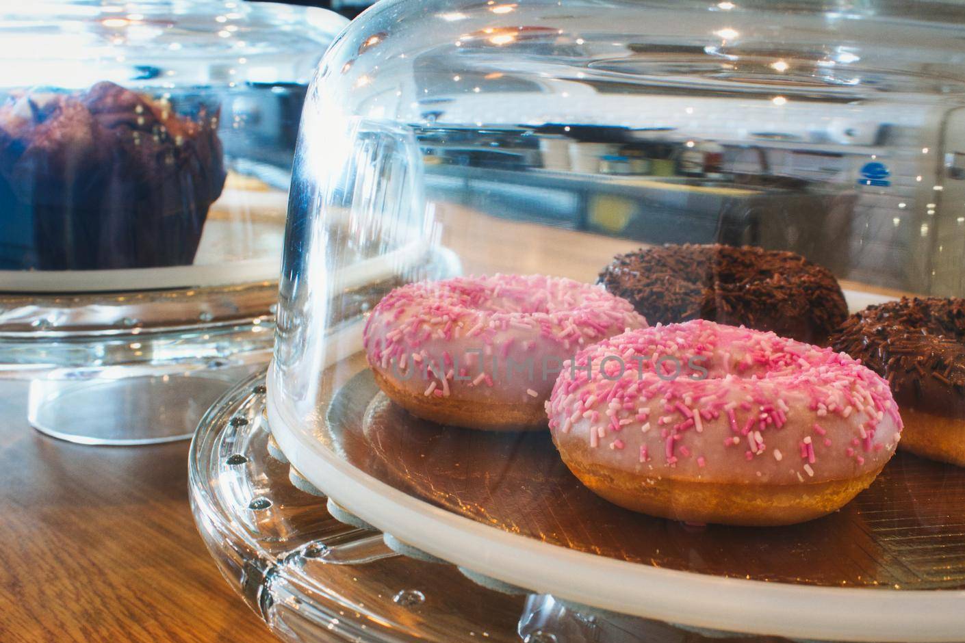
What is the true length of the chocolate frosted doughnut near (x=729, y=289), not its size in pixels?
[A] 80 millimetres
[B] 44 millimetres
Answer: [A] 80 millimetres
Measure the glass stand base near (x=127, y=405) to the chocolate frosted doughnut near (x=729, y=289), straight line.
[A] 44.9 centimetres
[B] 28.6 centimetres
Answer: [B] 28.6 centimetres
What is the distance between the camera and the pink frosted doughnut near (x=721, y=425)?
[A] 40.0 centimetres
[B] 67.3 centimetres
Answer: [A] 40.0 centimetres
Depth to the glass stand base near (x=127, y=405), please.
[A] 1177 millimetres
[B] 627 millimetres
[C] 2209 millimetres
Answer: [B] 627 millimetres
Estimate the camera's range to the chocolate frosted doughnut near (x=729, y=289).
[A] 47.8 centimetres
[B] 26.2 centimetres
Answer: [A] 47.8 centimetres
